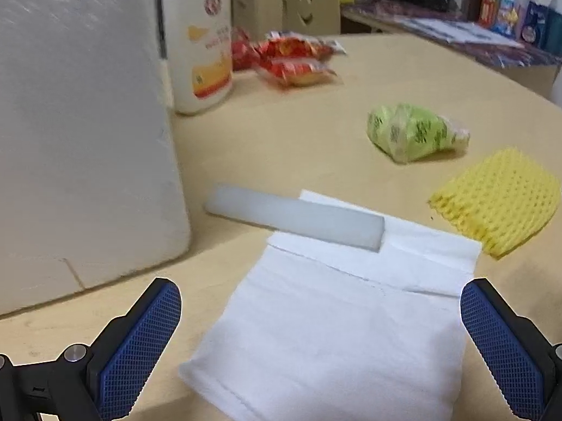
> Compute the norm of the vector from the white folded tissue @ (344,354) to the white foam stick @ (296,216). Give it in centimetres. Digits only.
8.5
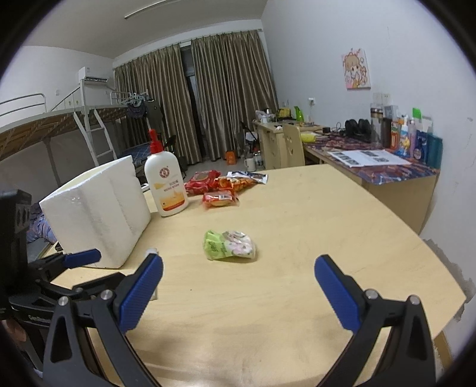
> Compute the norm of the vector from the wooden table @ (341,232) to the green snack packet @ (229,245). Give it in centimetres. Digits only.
19.0
